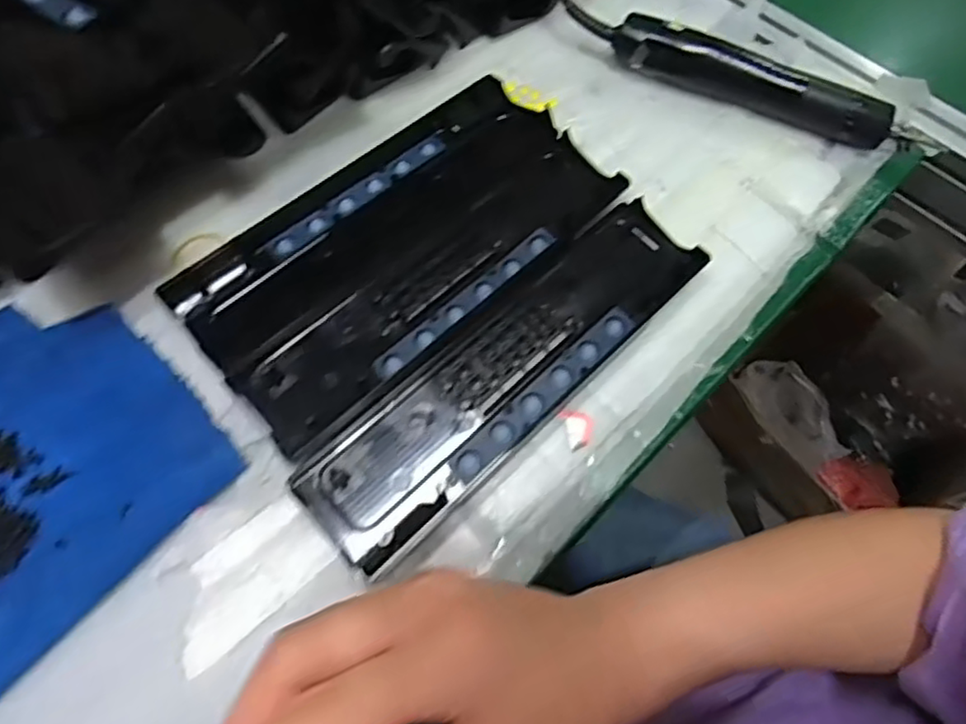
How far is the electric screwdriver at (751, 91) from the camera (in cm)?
46.6
